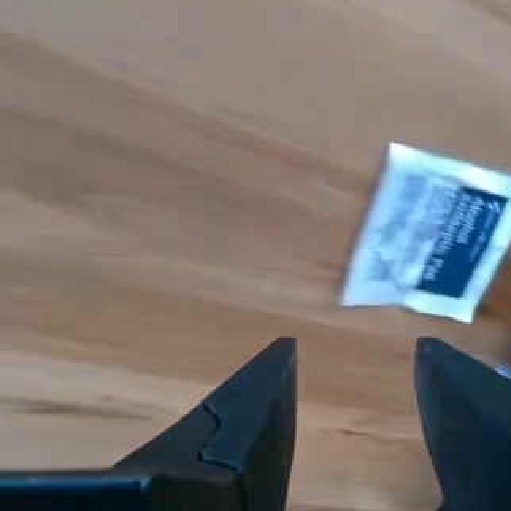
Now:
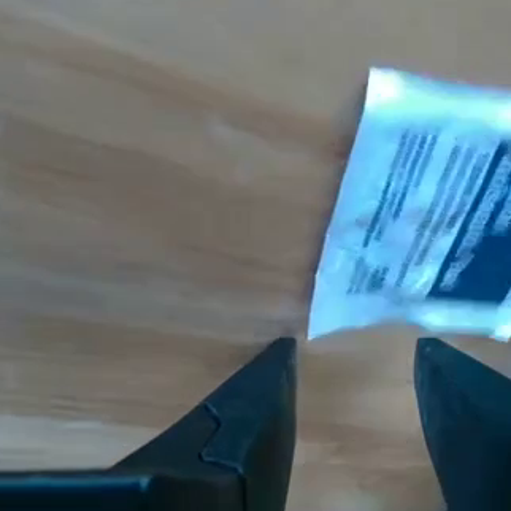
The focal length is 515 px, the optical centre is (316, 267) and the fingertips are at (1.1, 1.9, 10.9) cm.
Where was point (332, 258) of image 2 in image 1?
[361, 254]
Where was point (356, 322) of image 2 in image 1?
[371, 302]
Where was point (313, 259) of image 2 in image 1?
[348, 256]
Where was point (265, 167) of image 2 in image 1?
[329, 196]
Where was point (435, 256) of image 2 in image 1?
[421, 257]
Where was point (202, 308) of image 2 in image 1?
[273, 290]
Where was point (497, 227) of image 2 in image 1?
[458, 240]
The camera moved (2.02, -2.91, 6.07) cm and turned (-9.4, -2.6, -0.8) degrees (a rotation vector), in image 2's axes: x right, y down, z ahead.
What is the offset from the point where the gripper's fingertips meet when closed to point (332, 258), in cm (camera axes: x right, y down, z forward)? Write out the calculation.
In image 1: (361, 254)
Lens distortion: small
With the camera's turn undone = (361, 254) rotated by (9.4, 2.6, 0.8) degrees = (387, 169)
Parallax in y = 169 - 258 = -89 px
Pixels from centre = 169 - 267 = -98 px
Depth = (focal length * move down - pixels from centre * move ahead) / parallax = (515 * (-2.91) - (-98) * 6.07) / (-89) = (-1498.65 - (-594.86)) / (-89) = -903.79 / (-89) = 10.2 cm
Right of the camera = (x - centre x) * depth / focal length = (332 - 316) * 10.2 / 515 = 0.3 cm
Down from the camera = (y - centre y) * depth / focal length = (258 - 267) * 10.2 / 515 = -0.2 cm
Offset = (right, down, depth) - fingertips = (0.3, -0.2, 10.2) - (1.1, 1.9, 10.9) = (-0.8, -2.1, -0.7) cm
Between the fingers? no
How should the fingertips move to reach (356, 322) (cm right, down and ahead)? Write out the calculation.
In image 1: (371, 302)
Lens distortion: small
With the camera's turn undone = (371, 302) rotated by (9.4, 2.6, 0.8) degrees = (395, 218)
Parallax in y = 218 - 322 = -104 px
Pixels from centre = 218 - 267 = -49 px
Depth = (focal length * move down - pixels from centre * move ahead) / parallax = (515 * (-2.91) - (-49) * 6.07) / (-104) = (-1498.65 - (-297.43)) / (-104) = -1201.22 / (-104) = 11.6 cm
Right of the camera = (x - centre x) * depth / focal length = (356 - 316) * 11.6 / 515 = 0.9 cm
Down from the camera = (y - centre y) * depth / focal length = (322 - 267) * 11.6 / 515 = 1.2 cm
Offset = (right, down, depth) - fingertips = (0.9, 1.2, 11.6) - (1.1, 1.9, 10.9) = (-0.2, -0.7, 0.7) cm
Between the fingers? maybe
